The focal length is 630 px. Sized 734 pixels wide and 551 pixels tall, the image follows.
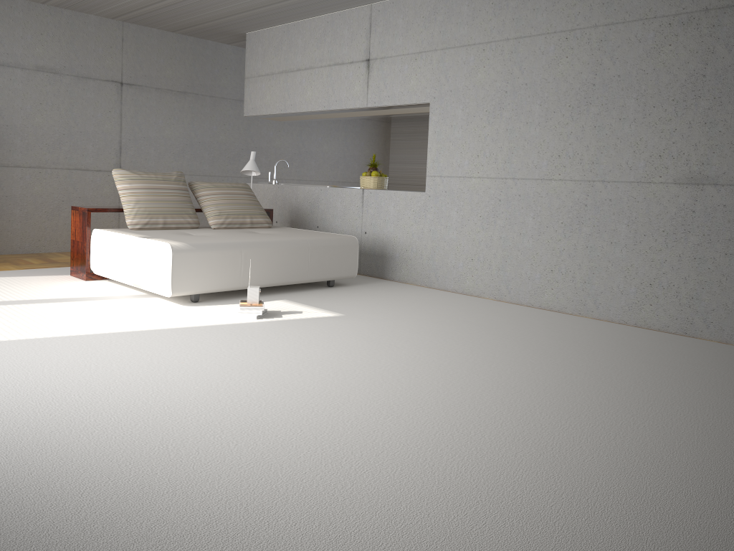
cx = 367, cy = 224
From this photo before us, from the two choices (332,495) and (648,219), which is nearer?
(332,495)

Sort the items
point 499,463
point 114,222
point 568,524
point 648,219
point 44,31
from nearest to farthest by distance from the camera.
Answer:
point 568,524, point 499,463, point 648,219, point 44,31, point 114,222

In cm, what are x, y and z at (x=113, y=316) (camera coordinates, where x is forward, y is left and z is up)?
(476, 190, -69)

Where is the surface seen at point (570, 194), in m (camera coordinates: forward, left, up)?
(5.61, -1.81, 0.27)

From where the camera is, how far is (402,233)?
23.0ft

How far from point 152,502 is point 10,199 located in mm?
6989

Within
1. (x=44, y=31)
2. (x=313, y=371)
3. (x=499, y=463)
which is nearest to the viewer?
(x=499, y=463)

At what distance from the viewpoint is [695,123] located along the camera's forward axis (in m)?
4.89

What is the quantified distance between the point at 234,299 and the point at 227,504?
3.61 metres

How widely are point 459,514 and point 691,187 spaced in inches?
149

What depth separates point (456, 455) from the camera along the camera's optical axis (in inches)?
100

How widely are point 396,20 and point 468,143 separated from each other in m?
1.74

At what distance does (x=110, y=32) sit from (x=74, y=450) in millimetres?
7430

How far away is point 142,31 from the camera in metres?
8.89

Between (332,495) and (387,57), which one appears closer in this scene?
(332,495)

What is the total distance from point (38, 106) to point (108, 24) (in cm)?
149

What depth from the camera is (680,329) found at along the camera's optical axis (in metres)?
4.98

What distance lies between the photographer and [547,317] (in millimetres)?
5442

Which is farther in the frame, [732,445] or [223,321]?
[223,321]

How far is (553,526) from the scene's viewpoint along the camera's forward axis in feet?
6.70

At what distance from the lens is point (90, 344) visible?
13.0 feet

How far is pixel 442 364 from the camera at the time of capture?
3.85 meters

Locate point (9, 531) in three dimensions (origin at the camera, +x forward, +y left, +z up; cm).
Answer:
(187, 106, -91)
